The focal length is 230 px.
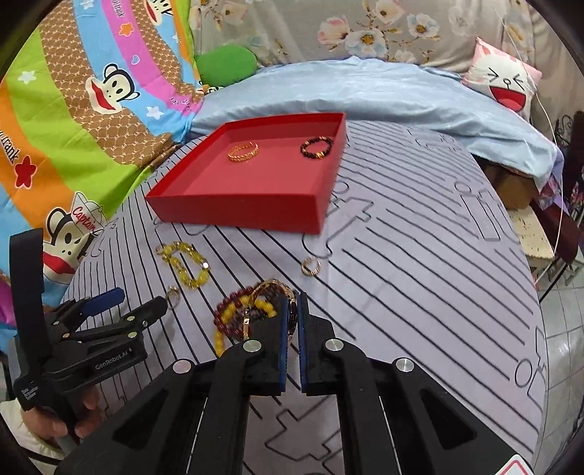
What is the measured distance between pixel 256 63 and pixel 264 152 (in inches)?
41.20

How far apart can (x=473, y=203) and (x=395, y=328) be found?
0.651ft

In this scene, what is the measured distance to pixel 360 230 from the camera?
22.3cm

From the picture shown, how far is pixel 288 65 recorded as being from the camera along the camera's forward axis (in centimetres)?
95.5

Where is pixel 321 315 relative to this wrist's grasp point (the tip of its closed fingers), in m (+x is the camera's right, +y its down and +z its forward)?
(0.022, 0.020, 0.046)

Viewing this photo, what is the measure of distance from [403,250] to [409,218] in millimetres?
46

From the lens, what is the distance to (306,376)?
6.7cm

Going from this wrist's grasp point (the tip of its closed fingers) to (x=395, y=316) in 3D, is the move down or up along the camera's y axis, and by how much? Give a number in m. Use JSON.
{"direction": "down", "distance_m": 0.020}

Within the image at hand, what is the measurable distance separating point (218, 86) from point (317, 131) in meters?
0.902

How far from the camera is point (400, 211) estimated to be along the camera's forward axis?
0.750 ft

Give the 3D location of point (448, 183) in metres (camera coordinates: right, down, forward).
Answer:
(0.210, -0.083, 0.245)

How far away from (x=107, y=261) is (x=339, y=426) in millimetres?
379

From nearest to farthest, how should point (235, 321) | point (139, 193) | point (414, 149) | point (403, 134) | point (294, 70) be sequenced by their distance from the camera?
point (235, 321) → point (414, 149) → point (403, 134) → point (139, 193) → point (294, 70)

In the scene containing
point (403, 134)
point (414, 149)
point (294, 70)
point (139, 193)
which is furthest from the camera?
point (294, 70)

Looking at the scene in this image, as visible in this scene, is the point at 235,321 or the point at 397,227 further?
the point at 397,227

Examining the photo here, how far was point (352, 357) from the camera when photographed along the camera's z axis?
0.070 meters

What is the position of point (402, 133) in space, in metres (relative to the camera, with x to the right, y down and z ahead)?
(0.208, -0.214, 0.355)

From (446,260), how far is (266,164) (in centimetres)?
28.4

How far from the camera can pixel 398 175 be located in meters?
0.270

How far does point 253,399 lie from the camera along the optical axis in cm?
13.9

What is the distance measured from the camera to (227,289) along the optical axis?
20.7 centimetres

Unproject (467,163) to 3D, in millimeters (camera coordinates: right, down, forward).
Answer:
(292, -138, 276)

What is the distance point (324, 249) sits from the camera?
0.216 meters

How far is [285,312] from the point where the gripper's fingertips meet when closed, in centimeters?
2.7

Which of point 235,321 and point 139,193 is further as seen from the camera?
point 139,193

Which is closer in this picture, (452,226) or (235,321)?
(235,321)

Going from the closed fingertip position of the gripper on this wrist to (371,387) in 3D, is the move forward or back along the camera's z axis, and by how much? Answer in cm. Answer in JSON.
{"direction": "back", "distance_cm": 7.4}
